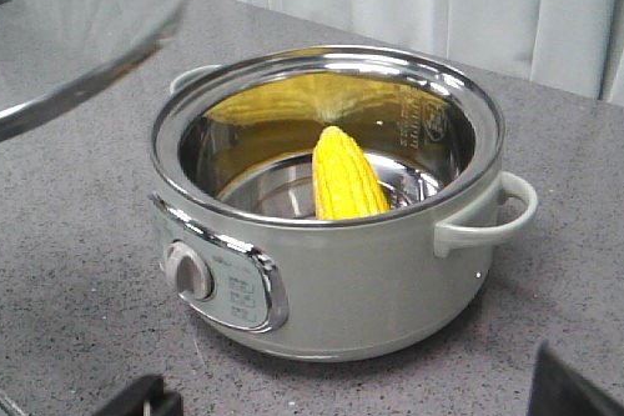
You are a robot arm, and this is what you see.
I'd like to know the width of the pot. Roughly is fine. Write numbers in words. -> Twenty-three centimetres.
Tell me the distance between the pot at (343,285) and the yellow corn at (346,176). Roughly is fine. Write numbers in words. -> Eleven centimetres.
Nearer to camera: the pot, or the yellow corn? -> The pot.
